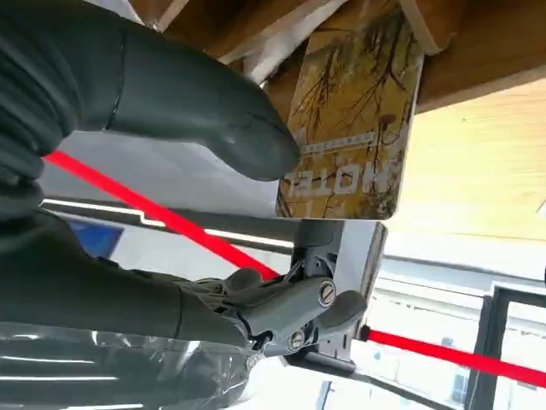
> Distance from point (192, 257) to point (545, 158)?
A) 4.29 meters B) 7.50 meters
A
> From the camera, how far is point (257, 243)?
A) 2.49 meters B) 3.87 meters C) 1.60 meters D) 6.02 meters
B
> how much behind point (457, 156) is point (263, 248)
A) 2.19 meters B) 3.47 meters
B
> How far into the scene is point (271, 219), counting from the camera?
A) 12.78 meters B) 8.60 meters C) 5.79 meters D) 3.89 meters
D
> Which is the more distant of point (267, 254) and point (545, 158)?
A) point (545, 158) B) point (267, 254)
B
